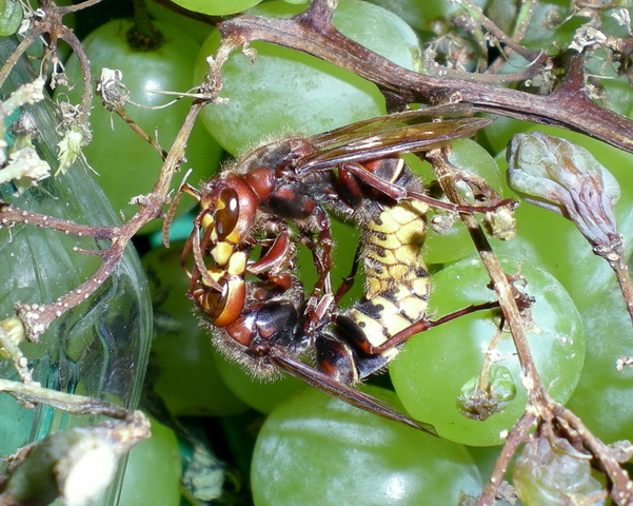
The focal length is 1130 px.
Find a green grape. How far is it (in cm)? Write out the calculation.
Pixel: (117, 136)
Opposite edges: (127, 20), (146, 231)
Apparent size = √((146 − 127)² + (231 − 20)²) = 212 px
True size ≈ 2.1 cm
Distance from the camera = focal length × true size ÷ apparent size = 1130 × 2.1 ÷ 212 = 11.2 cm
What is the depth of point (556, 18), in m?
0.113
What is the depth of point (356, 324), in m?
0.107
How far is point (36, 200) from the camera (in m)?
0.102
